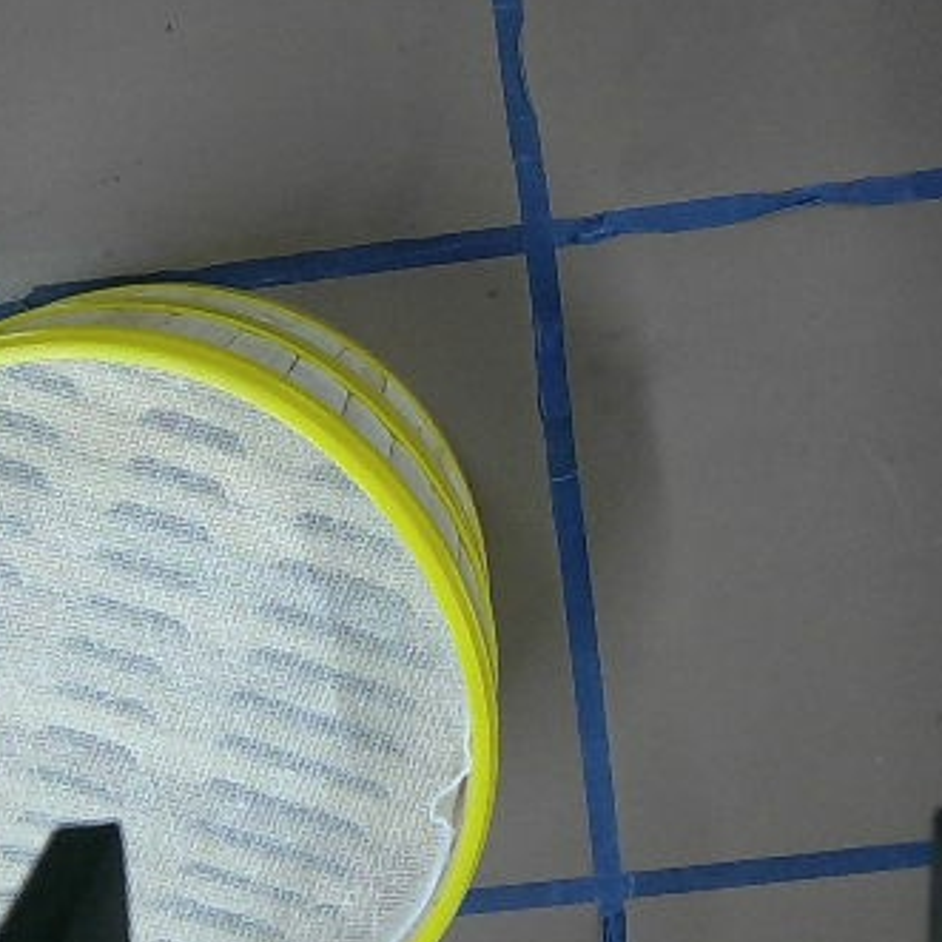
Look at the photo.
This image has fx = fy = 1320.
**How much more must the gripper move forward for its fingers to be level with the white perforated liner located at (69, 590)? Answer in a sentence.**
To be level with the white perforated liner located at (69, 590), the gripper must still advance 21.9 cm.

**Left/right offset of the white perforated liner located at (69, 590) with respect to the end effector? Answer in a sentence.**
Taken left-right from the claw, the white perforated liner located at (69, 590) is located 11.4 cm to the left.

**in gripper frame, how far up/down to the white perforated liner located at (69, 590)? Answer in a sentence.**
The TCP, moving up or down in the tool frame to center on the white perforated liner located at (69, 590), needs to go 3.0 cm down.

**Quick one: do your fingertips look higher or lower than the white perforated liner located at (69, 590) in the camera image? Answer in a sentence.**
In the camera image, the fingertips appear lower than the white perforated liner located at (69, 590).

